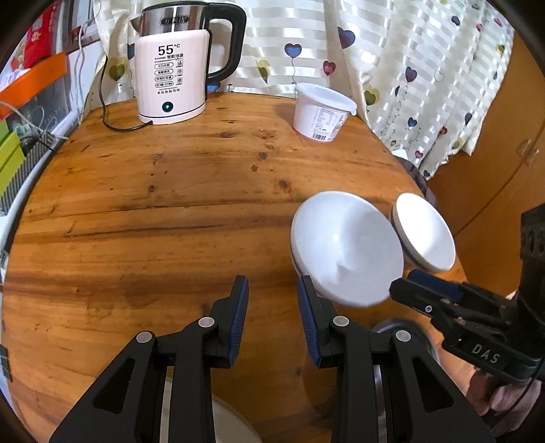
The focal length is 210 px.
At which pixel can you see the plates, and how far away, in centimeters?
(426,232), 23.7 centimeters

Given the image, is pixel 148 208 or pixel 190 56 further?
pixel 190 56

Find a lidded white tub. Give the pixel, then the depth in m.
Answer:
[322, 112], 0.309 m

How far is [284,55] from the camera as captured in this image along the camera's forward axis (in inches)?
16.33

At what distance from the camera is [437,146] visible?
651mm

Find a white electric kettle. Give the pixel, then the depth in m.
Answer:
[170,75], 0.246 m

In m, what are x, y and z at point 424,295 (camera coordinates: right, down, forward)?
(0.110, 0.048, 0.114)

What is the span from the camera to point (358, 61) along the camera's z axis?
0.370 meters

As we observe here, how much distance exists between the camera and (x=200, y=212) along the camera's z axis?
0.225m

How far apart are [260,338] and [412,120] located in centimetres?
95.6

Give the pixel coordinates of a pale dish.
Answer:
[235, 426]

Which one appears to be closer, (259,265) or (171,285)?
(171,285)

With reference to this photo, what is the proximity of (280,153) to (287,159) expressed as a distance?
1.7 cm

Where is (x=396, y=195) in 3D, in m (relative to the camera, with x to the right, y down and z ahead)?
(0.228, -0.059, 0.328)

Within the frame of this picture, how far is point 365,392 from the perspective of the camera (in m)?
0.042

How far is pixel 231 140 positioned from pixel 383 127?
58.9 cm

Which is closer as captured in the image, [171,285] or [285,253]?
[171,285]

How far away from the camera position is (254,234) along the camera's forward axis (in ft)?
0.732

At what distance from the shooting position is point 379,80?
1.514ft

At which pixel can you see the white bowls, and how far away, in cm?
(344, 245), 18.7 cm

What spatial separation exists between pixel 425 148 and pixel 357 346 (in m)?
1.000

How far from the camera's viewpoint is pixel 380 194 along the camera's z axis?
1.040 feet
